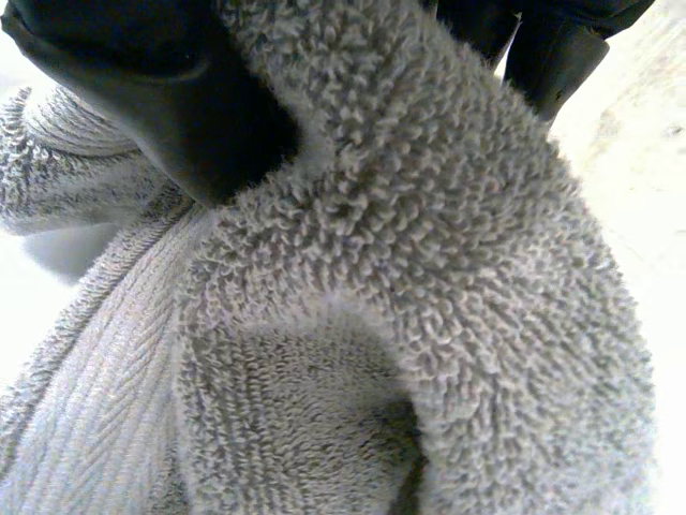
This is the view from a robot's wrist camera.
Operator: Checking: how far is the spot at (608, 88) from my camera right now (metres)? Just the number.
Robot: 0.600
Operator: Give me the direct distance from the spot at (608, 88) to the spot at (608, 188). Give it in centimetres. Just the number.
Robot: 14.2
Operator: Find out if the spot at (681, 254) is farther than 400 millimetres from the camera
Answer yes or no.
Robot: Yes
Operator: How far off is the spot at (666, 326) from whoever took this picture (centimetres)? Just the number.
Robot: 48.0
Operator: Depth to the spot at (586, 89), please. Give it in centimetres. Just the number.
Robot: 61.8
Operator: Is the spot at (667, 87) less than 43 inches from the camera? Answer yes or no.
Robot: Yes
